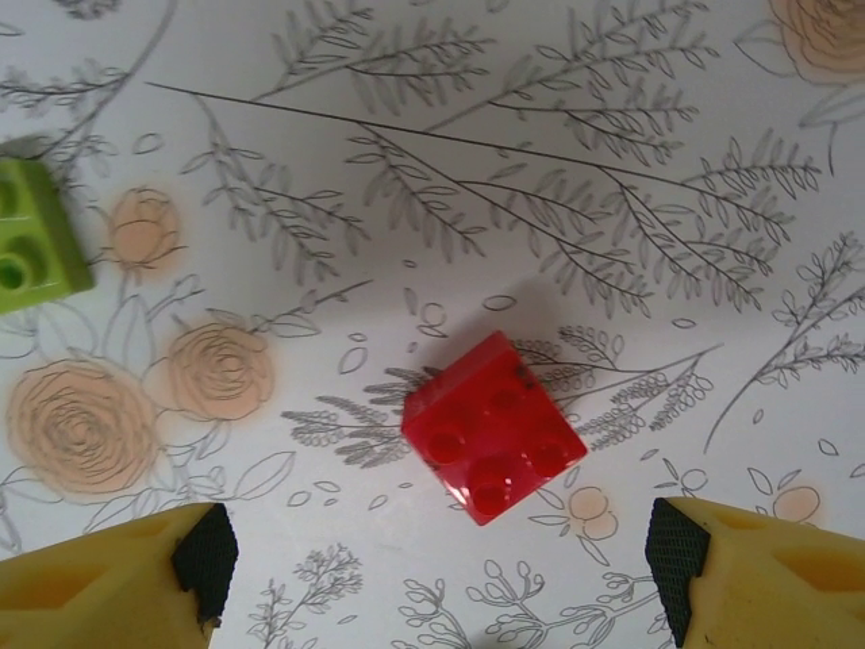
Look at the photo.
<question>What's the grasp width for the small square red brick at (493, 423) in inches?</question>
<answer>1.3 in.</answer>
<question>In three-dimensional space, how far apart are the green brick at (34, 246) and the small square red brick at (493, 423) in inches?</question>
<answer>4.4 in.</answer>
